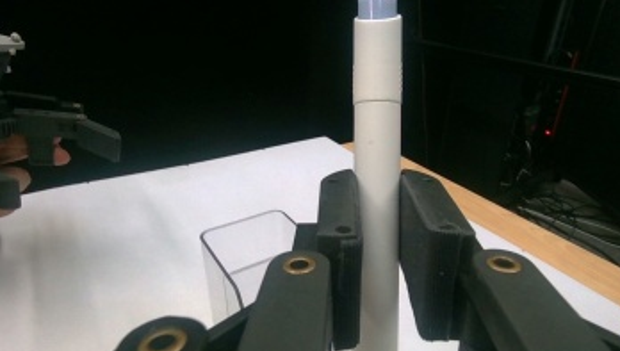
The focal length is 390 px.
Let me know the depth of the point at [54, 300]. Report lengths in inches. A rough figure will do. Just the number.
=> 13
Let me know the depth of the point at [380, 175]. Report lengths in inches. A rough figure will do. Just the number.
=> 4
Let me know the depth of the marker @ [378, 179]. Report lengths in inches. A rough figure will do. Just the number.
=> 4
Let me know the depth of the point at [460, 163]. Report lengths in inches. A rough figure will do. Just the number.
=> 66
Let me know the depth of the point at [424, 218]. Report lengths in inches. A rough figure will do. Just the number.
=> 3
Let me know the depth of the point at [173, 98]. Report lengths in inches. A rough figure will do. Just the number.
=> 33
